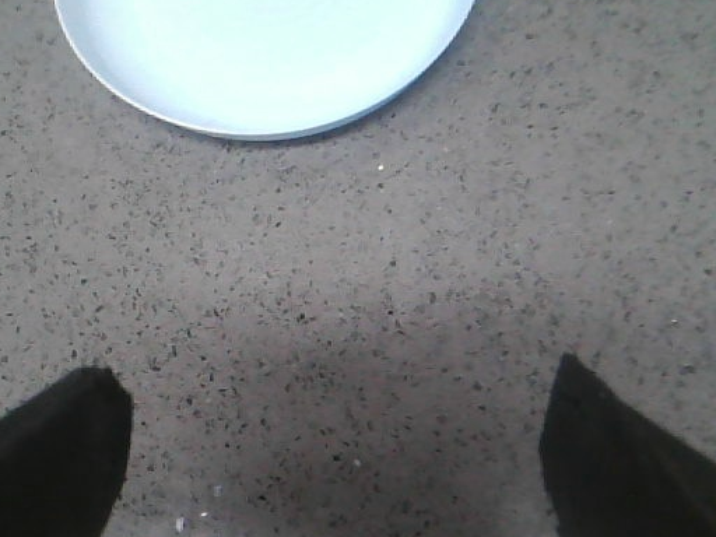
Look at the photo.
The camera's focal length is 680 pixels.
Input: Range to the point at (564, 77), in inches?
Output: 11.3
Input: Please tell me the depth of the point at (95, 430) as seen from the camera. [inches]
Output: 3.9
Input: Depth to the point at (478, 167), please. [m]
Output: 0.275
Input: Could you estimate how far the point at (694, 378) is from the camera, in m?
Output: 0.243
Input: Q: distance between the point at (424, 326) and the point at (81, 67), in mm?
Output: 189
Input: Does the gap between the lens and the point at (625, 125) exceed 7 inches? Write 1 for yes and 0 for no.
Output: 1
